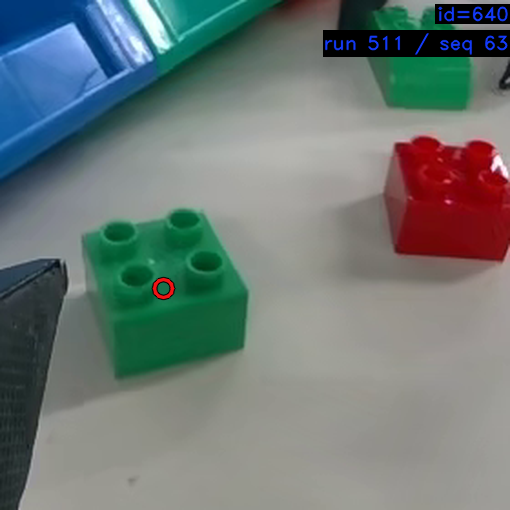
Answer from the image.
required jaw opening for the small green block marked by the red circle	1.2 in.
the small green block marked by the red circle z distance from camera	6.2 in.
